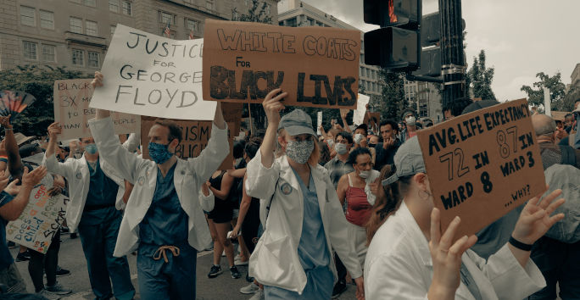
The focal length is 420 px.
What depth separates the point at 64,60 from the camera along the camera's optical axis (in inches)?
1618

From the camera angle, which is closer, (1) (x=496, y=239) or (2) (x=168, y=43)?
(1) (x=496, y=239)

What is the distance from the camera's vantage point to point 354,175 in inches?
202

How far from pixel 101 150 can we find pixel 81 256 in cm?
462

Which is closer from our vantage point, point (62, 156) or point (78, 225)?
point (78, 225)

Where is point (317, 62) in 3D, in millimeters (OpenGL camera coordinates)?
(195, 621, -2986)

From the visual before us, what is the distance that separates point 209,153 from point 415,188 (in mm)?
2269

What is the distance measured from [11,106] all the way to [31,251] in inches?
80.1

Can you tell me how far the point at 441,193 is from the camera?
141 cm

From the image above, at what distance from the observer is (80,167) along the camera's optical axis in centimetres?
492

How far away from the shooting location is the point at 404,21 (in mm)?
4270

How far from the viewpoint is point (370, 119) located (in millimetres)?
11852

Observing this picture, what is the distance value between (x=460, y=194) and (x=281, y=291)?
186cm

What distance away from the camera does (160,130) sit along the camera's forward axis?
3.64 m

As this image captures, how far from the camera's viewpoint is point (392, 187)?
1.92 metres

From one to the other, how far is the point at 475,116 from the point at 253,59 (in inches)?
68.3

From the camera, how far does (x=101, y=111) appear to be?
11.5 feet

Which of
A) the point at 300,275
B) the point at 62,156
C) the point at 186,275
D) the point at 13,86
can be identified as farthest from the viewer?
the point at 13,86

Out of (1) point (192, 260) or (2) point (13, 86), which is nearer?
(1) point (192, 260)

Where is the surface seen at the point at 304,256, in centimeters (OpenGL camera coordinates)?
(11, -78, -308)

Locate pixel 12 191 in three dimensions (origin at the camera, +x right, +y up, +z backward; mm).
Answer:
(-2035, -308, -3094)

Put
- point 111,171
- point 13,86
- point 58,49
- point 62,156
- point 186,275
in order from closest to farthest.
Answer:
1. point 186,275
2. point 111,171
3. point 62,156
4. point 13,86
5. point 58,49

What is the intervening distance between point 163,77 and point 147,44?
1.23 ft
